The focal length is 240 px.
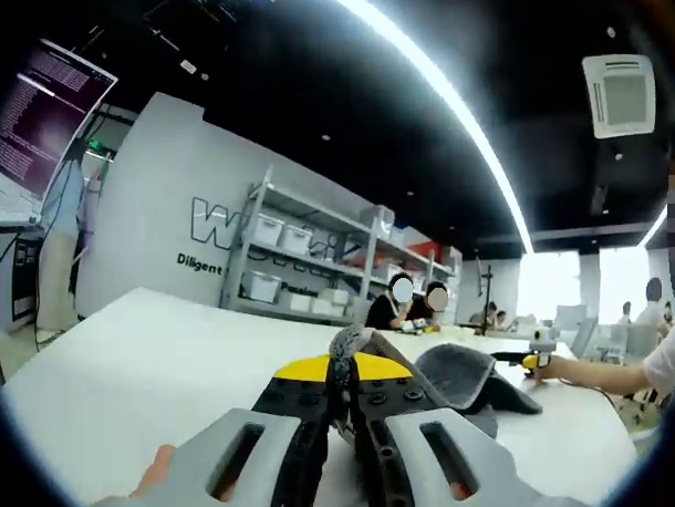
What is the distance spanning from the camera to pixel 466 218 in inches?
156.73

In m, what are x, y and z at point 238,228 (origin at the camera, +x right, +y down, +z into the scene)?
(-1.131, -0.282, 2.507)

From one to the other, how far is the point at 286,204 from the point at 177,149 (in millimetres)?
1455

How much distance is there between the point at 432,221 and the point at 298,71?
365.7cm

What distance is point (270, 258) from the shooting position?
9.067 ft

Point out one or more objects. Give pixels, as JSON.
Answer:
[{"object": "towel", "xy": [457, 373]}]

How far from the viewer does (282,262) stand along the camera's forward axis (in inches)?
112.70

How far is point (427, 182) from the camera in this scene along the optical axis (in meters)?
3.133

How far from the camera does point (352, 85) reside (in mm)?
1762

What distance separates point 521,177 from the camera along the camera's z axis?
2.405m

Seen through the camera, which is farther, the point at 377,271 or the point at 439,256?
the point at 439,256

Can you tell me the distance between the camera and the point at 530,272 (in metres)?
4.351

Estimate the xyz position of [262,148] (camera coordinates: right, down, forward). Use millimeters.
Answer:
(-966, -1345, 2710)

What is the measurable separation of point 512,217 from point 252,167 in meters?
4.517

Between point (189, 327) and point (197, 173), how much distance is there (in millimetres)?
2364

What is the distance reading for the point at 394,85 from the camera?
1.683m

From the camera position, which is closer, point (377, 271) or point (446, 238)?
point (377, 271)

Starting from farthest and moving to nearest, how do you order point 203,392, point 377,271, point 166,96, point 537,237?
point 537,237
point 377,271
point 166,96
point 203,392
